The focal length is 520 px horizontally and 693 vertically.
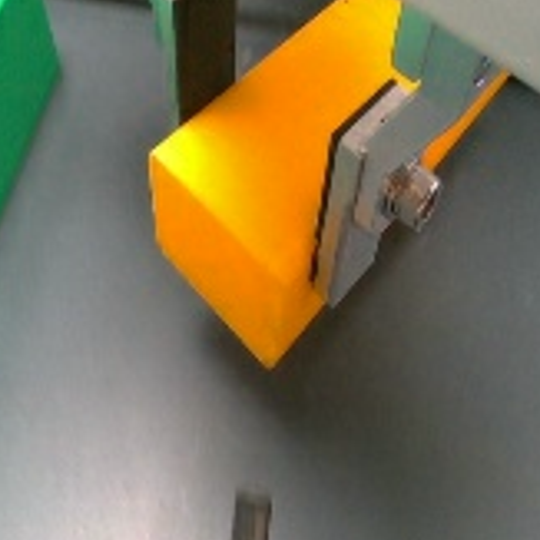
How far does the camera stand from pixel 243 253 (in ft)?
0.423

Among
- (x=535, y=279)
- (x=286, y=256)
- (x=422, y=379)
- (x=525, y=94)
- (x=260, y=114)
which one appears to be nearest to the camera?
(x=286, y=256)

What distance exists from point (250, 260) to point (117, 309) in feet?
0.303

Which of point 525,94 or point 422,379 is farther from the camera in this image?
point 525,94

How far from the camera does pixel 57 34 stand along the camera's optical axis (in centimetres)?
27.7

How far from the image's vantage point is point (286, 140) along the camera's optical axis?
0.478ft

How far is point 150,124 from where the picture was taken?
0.813 ft

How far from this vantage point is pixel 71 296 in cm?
20.2

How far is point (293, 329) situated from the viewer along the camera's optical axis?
0.459 feet

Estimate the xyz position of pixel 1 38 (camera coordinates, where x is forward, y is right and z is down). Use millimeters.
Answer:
(210, -112, -73)

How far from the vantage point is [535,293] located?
8.37 inches

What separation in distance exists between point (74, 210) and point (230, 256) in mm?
118

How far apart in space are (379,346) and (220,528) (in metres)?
0.078

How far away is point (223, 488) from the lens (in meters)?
0.171

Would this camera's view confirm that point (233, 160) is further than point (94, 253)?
No

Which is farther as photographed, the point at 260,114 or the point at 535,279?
the point at 535,279

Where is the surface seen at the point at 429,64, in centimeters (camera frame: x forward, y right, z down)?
(10.1, 3.0, -2.9)

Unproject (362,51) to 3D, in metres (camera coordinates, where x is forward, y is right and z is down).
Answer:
(0.169, 0.029, -0.052)

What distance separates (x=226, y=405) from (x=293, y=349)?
3.0cm

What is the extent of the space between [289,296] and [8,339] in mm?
125

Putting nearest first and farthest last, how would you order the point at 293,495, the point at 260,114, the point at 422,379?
the point at 260,114, the point at 293,495, the point at 422,379

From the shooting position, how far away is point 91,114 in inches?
9.82

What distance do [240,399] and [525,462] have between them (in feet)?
0.325
